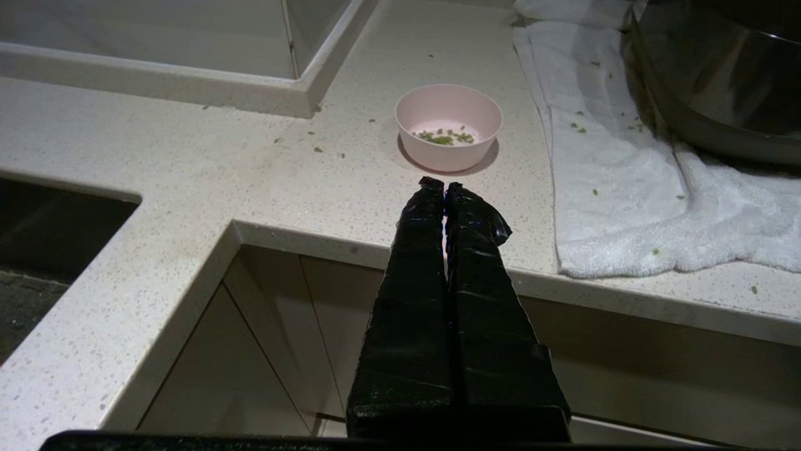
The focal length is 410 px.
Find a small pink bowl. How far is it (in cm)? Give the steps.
Pixel: (440, 107)
Edge pixels: (400, 127), (500, 127)
Apparent size = 500 − 400 = 100 px
True size ≈ 11.4 cm
Distance from the camera = focal length × true size ÷ apparent size = 410 × 11.4 ÷ 100 = 46.7 cm
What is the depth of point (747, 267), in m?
0.39
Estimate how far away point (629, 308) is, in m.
0.39
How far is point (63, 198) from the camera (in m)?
0.46
